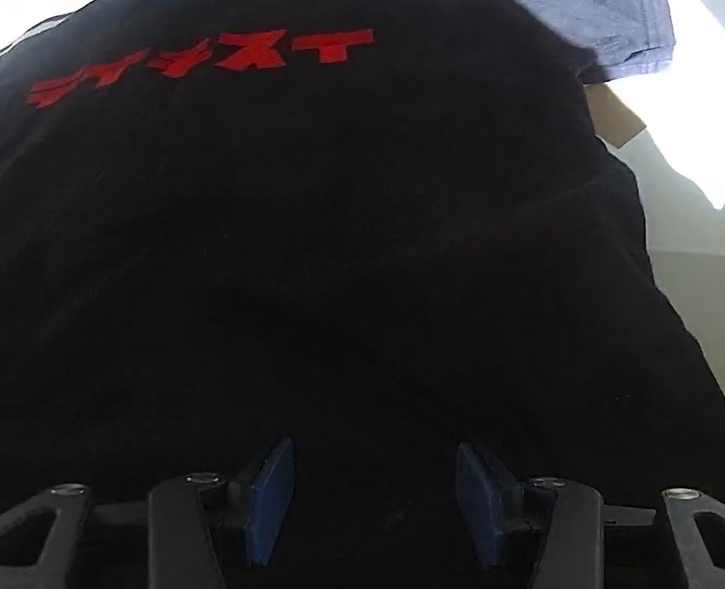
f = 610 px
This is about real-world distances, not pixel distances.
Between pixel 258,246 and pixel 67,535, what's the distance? 0.186 metres
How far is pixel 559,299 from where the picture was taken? 0.216 metres
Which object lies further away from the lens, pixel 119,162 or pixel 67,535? pixel 119,162
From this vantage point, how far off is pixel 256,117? 0.298 metres
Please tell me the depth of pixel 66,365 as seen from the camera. 0.229 metres
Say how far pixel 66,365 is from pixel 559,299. 0.194 metres
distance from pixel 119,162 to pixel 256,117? 0.074 metres
